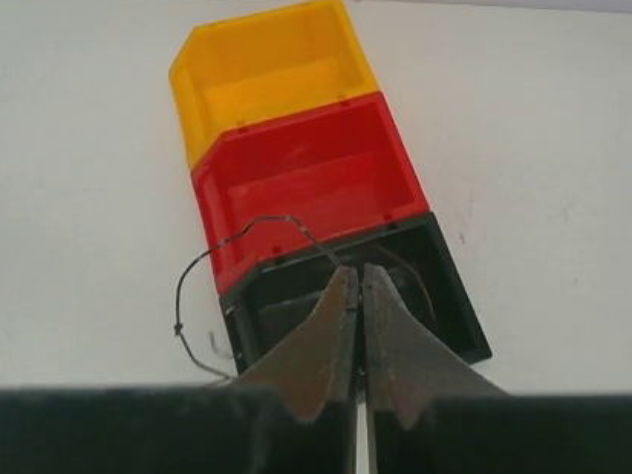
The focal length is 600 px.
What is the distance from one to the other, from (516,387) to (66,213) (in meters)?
0.425

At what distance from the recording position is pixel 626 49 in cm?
61.1

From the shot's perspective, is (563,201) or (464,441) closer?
(464,441)

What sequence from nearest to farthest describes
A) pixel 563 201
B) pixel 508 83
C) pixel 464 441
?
pixel 464 441
pixel 563 201
pixel 508 83

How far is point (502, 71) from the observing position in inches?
23.85

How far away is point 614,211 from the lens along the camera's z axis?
53.5 cm

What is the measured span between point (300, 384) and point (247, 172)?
18.80 inches

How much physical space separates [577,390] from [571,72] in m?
0.330

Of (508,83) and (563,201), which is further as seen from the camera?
(508,83)

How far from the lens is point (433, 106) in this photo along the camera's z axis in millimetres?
592

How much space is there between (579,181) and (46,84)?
542 mm

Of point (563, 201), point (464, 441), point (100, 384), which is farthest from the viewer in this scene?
point (563, 201)

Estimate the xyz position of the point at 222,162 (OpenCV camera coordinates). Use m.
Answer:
(-0.080, -0.065, 0.526)

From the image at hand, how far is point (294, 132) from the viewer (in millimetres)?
511

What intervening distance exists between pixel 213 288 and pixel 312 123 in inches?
6.53

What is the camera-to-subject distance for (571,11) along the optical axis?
63.5 centimetres

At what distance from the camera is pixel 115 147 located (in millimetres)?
591

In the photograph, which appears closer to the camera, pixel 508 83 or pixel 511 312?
pixel 511 312

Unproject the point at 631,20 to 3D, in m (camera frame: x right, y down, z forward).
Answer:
(0.352, -0.242, 0.626)

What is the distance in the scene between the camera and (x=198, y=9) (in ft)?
2.162

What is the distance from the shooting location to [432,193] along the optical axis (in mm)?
553

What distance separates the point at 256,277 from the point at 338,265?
0.205 ft

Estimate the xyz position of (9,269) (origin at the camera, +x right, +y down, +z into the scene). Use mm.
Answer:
(-267, 28, 545)
